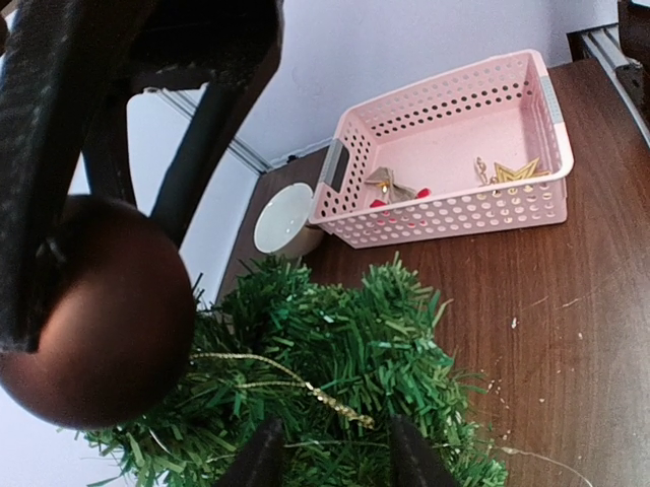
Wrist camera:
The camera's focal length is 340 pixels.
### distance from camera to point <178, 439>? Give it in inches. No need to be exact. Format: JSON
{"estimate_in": 3}

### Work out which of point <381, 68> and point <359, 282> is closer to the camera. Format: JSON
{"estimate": "point <359, 282>"}

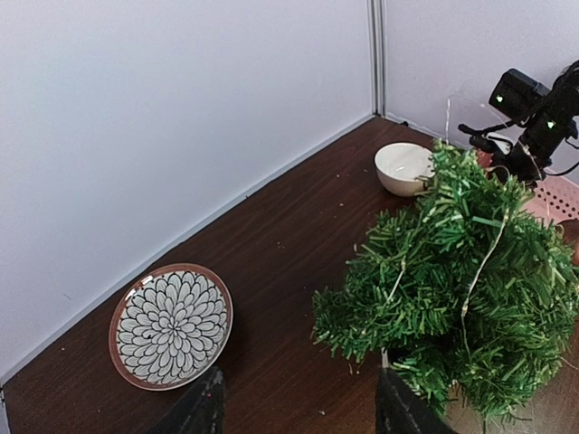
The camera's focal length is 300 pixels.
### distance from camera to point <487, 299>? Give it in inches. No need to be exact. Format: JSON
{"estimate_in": 7}

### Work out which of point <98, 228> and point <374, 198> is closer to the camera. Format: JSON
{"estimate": "point <98, 228>"}

